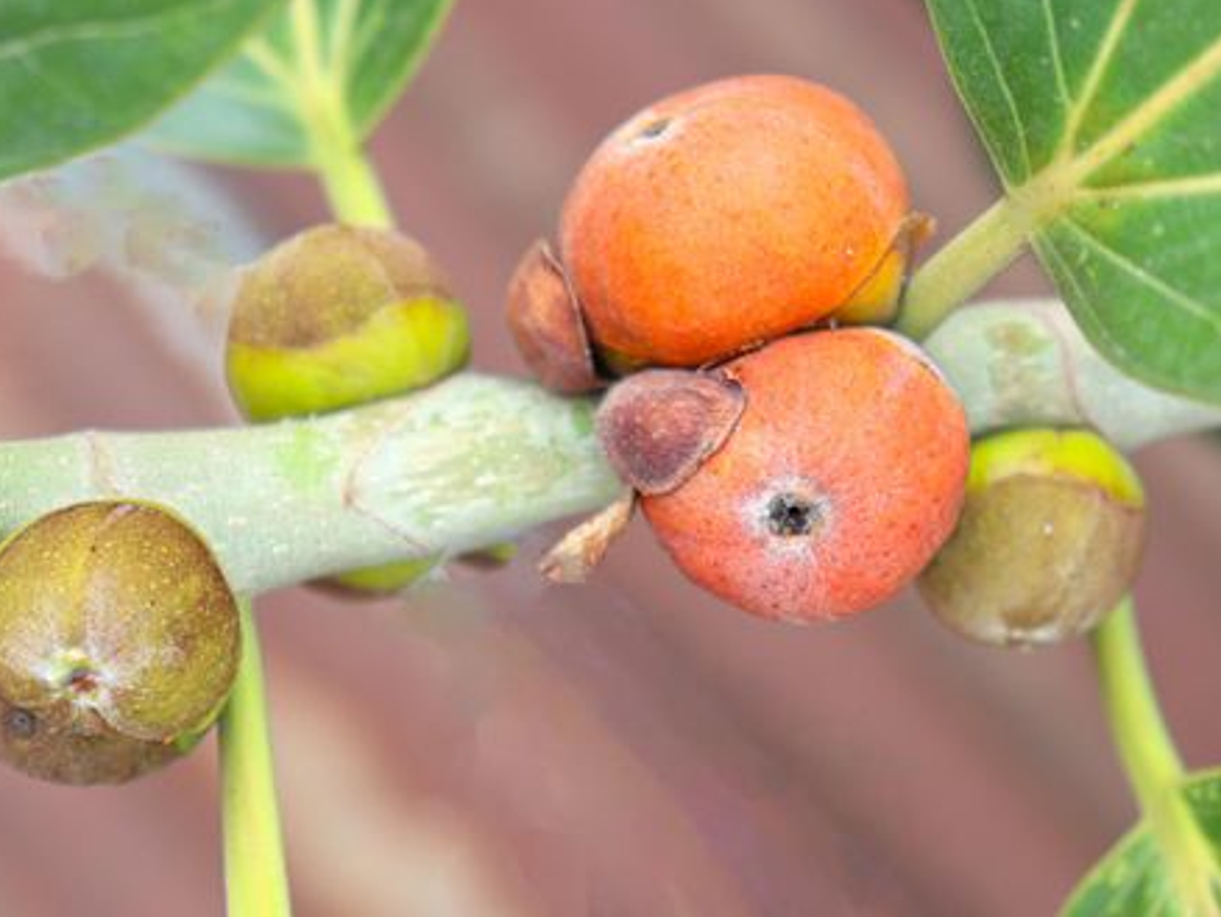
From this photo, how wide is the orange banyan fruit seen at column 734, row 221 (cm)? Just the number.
1.8
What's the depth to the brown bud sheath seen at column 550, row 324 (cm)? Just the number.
16.1
